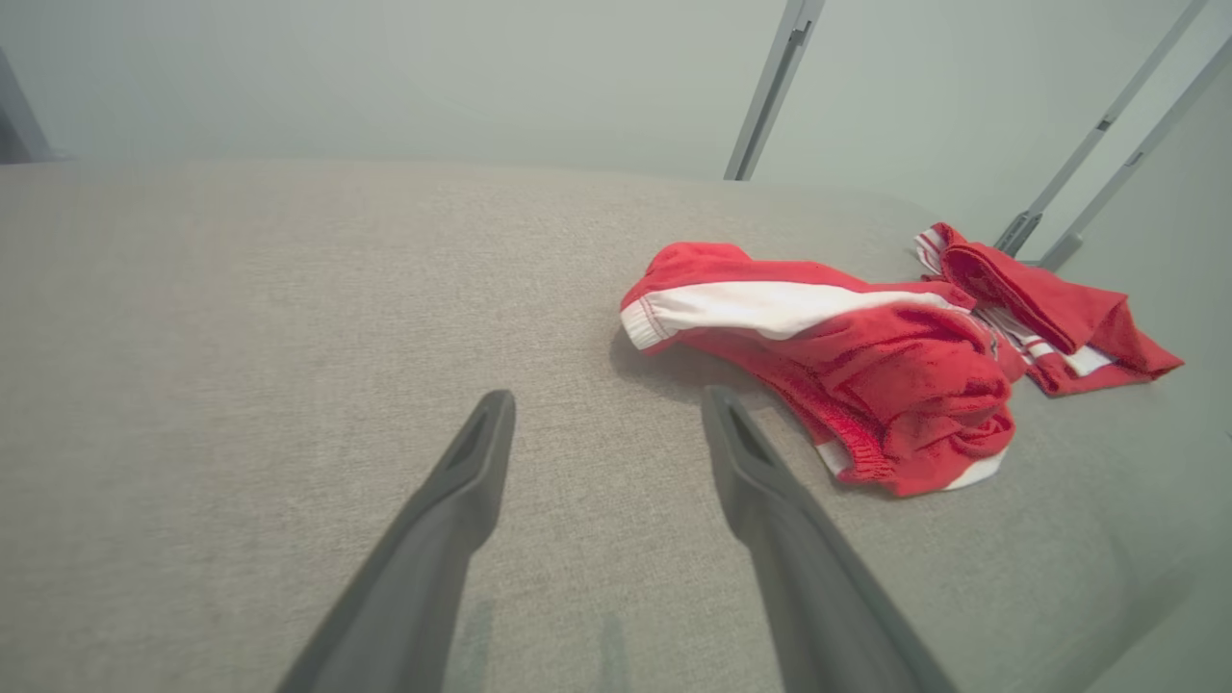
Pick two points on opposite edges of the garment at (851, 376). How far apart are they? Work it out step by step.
Actual span: about 17.3 cm
Edge pixels: (630, 338), (1006, 403)
Span in pixels = sqrt((1006 - 630)^2 + (403 - 338)^2) = 382 px
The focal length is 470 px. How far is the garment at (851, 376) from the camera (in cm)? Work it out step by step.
Distance = focal length * actual span / span in pixels = 470 * 17.3 / 382 = 21.3 cm
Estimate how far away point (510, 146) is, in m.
0.713
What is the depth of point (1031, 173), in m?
1.114
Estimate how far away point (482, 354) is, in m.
0.239
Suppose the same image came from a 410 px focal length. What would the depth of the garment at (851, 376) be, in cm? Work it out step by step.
Distance = focal length * actual span / span in pixels = 410 * 17.3 / 382 = 18.6 cm
